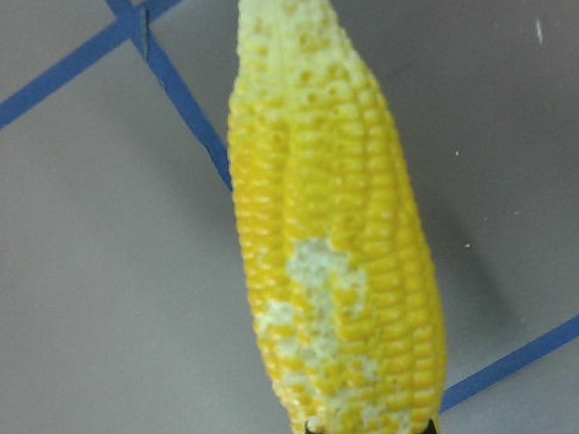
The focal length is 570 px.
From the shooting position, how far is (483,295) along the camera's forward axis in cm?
27.9

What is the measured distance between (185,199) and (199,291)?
0.155 ft

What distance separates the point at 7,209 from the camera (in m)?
0.295

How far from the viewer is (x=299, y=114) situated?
0.137m

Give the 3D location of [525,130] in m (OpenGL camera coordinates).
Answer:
(0.112, 0.041, -0.267)

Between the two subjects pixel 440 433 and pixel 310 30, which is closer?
pixel 310 30

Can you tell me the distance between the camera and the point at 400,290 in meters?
0.134

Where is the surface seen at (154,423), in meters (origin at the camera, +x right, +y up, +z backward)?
(-0.072, -0.110, -0.303)

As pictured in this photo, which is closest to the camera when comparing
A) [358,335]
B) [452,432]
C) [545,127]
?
[358,335]

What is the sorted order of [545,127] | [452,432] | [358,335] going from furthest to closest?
[452,432], [545,127], [358,335]

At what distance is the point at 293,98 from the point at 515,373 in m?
0.214

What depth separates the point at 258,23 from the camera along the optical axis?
140 mm

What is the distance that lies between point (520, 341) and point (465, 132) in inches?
4.29

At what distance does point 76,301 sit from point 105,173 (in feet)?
0.223

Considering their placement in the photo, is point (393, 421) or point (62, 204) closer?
point (393, 421)

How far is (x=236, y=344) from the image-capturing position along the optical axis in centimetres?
29.4

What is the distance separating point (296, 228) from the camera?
0.136 meters

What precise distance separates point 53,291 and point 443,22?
0.765 ft

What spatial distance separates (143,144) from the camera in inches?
11.24

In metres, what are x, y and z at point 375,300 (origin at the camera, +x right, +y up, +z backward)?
(0.020, -0.020, -0.133)

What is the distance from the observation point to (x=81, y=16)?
281mm

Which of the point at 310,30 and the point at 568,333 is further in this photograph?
the point at 568,333

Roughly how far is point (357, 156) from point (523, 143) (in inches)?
6.51
